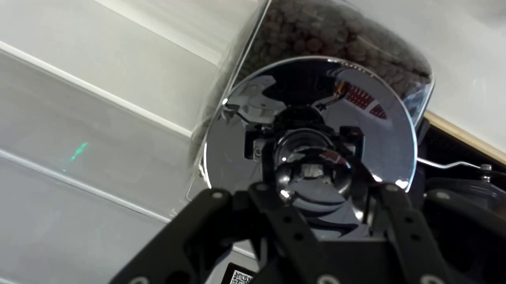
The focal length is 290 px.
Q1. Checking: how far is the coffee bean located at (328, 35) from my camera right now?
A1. 0.185 m

